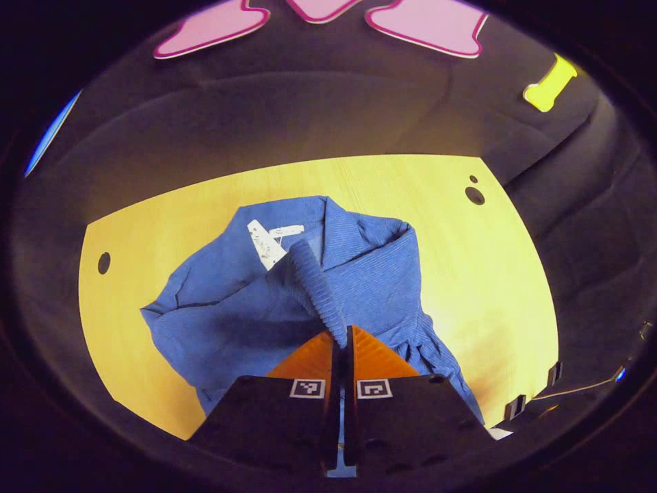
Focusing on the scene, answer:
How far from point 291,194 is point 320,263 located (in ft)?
0.502

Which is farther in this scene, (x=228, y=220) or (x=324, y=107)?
(x=228, y=220)

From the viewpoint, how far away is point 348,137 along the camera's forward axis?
35.1 centimetres

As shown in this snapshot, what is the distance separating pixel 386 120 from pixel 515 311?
543 millimetres

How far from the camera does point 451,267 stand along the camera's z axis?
1.212ft

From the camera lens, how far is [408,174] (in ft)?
1.432

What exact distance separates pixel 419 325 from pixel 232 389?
31.8 centimetres

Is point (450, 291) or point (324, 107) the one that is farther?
point (450, 291)

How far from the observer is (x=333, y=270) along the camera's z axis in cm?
33.3

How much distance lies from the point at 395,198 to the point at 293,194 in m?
0.198

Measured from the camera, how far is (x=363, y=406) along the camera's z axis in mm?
58

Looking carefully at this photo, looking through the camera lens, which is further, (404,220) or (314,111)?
(404,220)

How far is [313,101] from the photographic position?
0.233 m

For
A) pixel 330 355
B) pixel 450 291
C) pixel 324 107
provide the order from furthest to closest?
pixel 450 291 → pixel 324 107 → pixel 330 355

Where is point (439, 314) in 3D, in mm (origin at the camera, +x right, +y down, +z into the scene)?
(190, 133, 325)

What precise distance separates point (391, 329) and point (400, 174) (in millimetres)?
351

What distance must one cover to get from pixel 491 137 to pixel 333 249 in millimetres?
506

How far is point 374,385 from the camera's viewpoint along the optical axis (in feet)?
0.233

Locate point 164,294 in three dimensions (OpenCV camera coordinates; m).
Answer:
(-0.273, 0.088, 0.280)

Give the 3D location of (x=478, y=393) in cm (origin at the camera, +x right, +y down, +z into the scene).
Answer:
(29.5, 33.5, 26.3)

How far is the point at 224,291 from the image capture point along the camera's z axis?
30.4cm

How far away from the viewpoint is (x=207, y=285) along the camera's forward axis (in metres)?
0.304

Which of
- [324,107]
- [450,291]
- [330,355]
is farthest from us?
[450,291]
